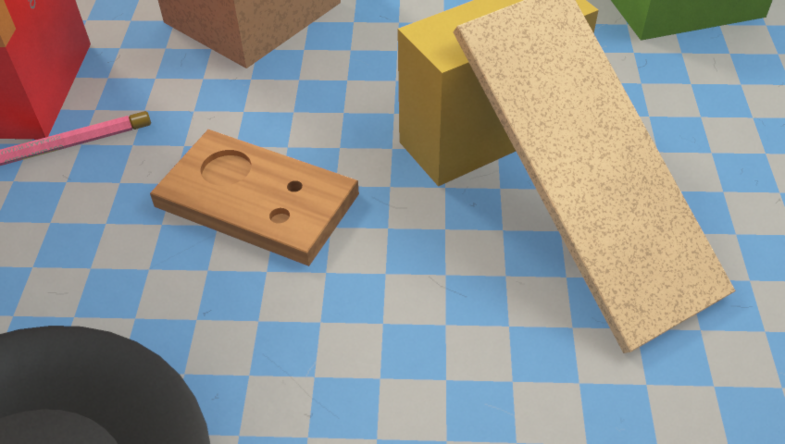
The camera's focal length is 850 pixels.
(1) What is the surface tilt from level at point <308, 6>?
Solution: 90°
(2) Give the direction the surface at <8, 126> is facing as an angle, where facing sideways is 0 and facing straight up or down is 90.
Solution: 0°
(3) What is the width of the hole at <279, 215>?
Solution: 0.9 cm
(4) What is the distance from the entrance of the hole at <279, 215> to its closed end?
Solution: 0.4 cm
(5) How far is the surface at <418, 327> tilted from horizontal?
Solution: 0°
